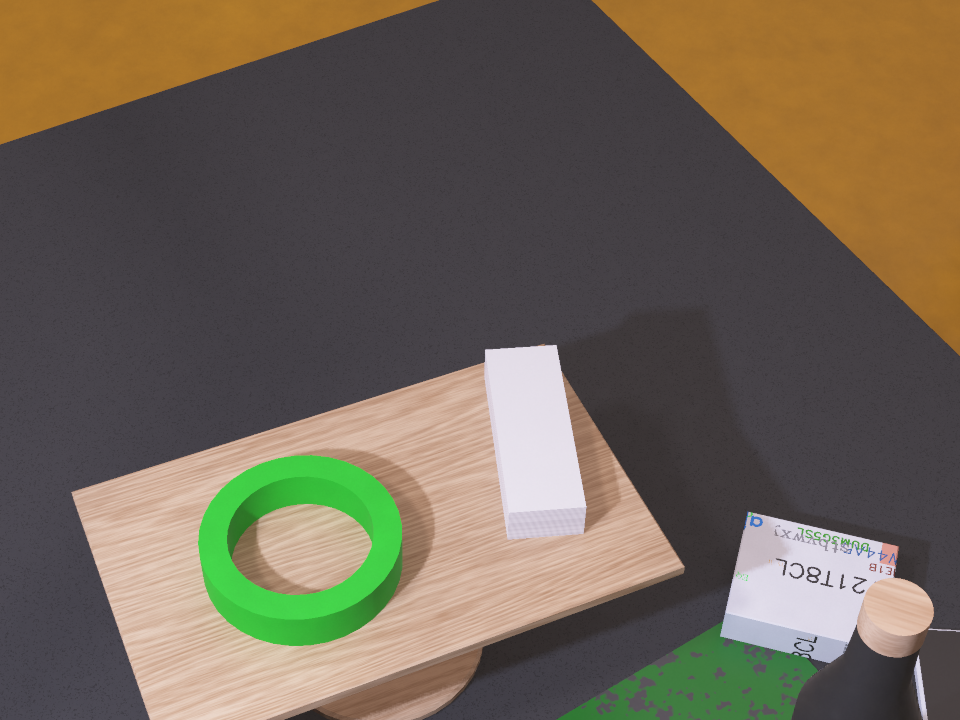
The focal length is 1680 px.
Prompt: Not the length, the width: how wide is the roll of tape at column 311, row 609 (inches)? Use a full sentence.
Response: Width-wise, the roll of tape at column 311, row 609 comes in at 4 in.

Prompt: Please check if the block at column 534, row 443's width goes beyond 0.9 in. (yes/no)
Response: yes

Prompt: Depth-wise, which is further back, the roll of tape at column 311, row 609 or the box at column 801, row 586? Use a full sentence.
Response: Measured from the camera, the farther of the roll of tape at column 311, row 609 and the box at column 801, row 586 is the box.

